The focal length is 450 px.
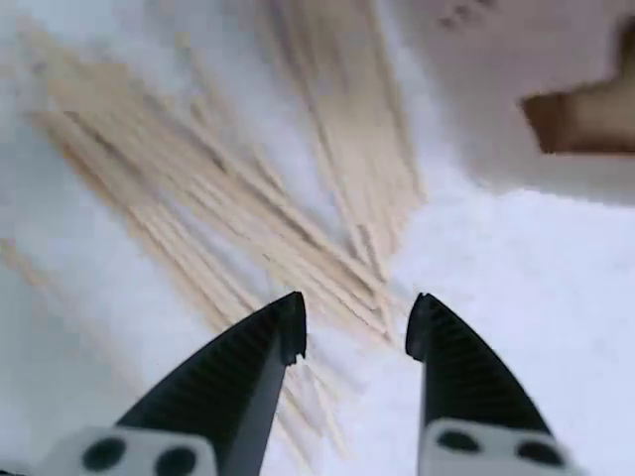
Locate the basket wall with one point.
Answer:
(517, 60)

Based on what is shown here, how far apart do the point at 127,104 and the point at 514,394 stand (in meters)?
0.189

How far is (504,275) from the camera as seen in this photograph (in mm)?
245

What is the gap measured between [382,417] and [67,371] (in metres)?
0.156

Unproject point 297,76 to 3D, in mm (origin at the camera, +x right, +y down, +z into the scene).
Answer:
(-14, -77, 214)

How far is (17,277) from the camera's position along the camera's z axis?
0.640 ft

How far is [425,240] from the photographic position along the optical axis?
0.233m

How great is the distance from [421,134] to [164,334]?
6.28 inches

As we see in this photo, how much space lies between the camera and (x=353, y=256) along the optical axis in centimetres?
22.5

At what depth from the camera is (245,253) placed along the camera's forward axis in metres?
0.215

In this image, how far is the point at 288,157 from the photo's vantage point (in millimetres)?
216

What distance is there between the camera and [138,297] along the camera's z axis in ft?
0.677

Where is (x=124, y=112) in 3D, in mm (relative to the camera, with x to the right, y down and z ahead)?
(-89, -56, 199)

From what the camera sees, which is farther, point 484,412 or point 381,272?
point 381,272

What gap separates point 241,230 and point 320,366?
0.080m

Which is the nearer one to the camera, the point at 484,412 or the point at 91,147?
the point at 484,412

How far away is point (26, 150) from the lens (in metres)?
0.191

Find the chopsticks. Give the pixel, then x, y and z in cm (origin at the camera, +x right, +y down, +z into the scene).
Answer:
(228, 209), at (-4.6, -1.4, 21.2)
